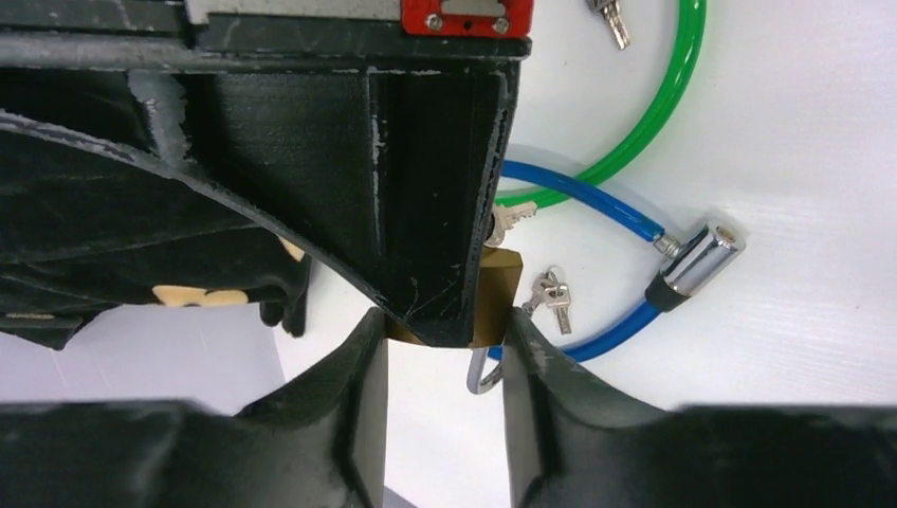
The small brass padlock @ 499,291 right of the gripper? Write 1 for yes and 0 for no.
1
